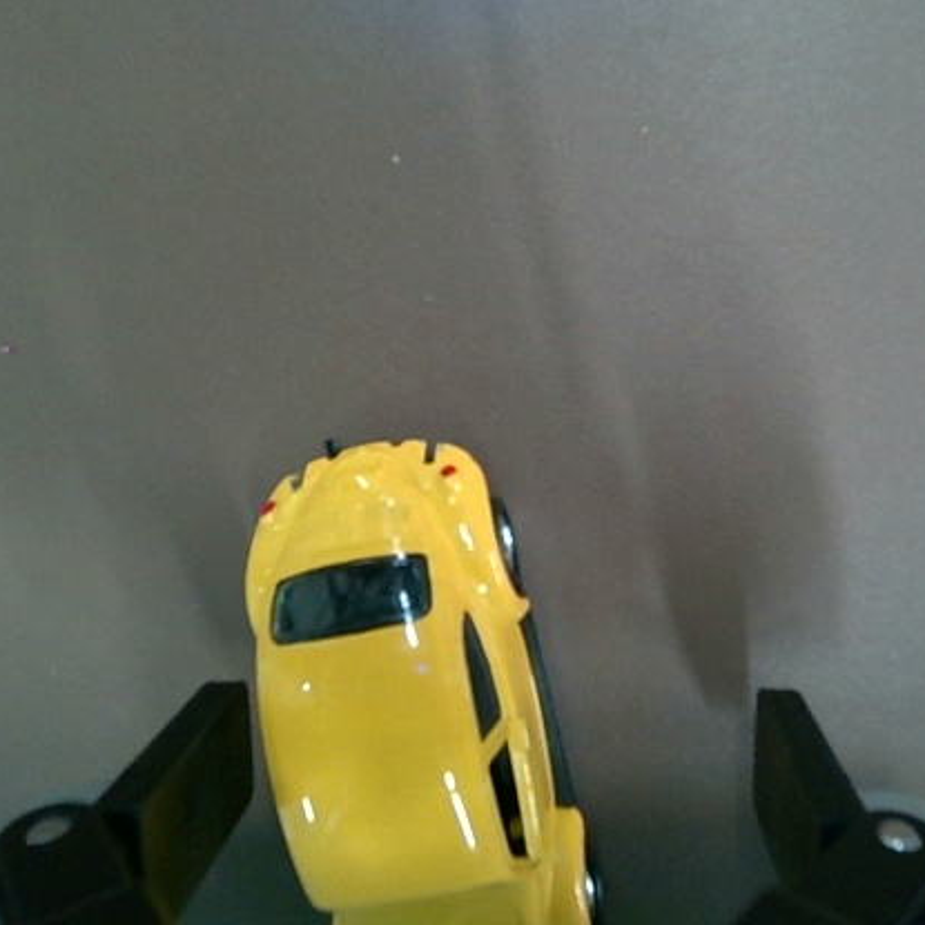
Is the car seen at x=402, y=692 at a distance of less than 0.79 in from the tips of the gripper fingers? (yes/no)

no

